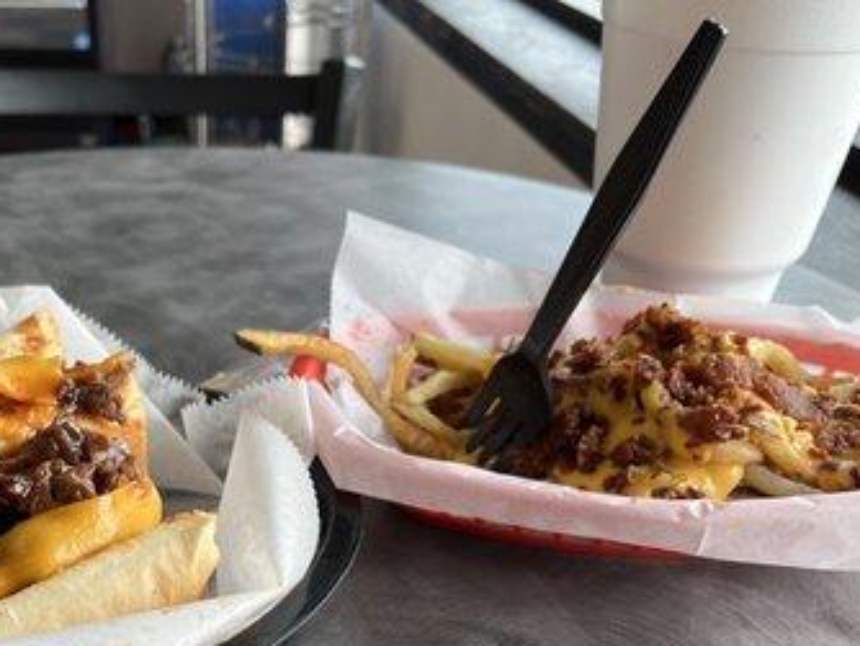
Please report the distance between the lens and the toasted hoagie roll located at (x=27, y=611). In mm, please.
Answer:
about 401 millimetres
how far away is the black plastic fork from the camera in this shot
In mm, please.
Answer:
about 463 millimetres
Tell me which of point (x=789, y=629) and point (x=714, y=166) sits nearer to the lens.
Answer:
point (x=789, y=629)
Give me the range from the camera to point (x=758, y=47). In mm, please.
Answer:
about 493 millimetres
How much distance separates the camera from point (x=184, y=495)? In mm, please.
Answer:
about 483 millimetres
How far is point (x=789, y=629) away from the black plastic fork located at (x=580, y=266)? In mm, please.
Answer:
about 112 millimetres
